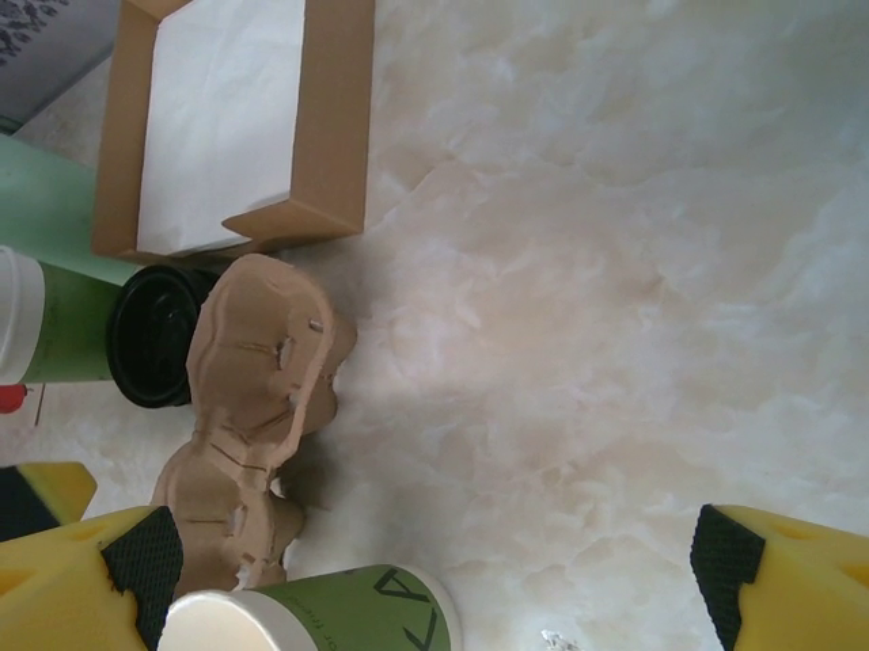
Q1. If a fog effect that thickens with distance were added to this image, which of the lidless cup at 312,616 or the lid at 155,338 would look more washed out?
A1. the lid

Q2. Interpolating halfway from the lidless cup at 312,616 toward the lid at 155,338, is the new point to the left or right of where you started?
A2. left

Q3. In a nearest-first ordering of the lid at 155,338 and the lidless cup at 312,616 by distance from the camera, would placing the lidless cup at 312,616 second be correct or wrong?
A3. wrong

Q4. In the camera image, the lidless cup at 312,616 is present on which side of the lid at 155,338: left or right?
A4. right

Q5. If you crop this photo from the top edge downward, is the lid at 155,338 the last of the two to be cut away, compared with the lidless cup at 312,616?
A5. no

